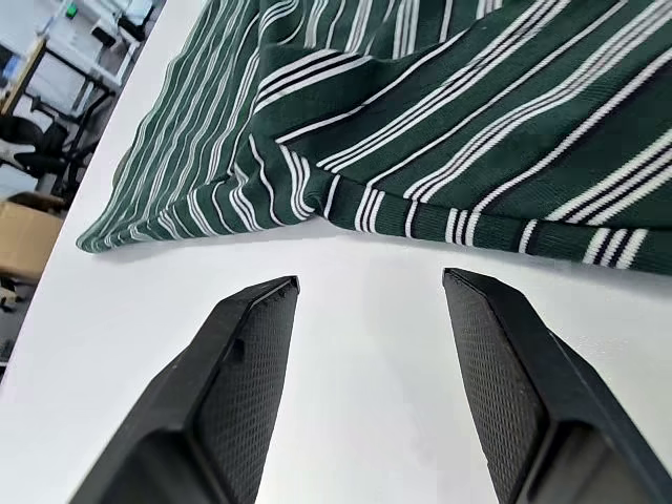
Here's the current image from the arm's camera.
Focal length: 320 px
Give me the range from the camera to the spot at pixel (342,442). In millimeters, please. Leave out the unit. 139
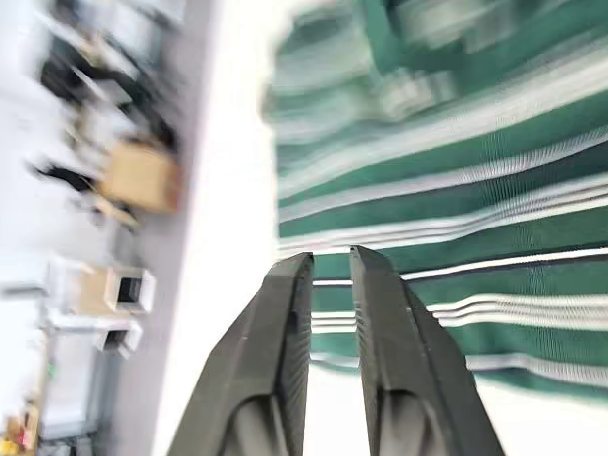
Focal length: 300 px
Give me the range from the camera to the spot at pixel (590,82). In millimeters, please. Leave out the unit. 129
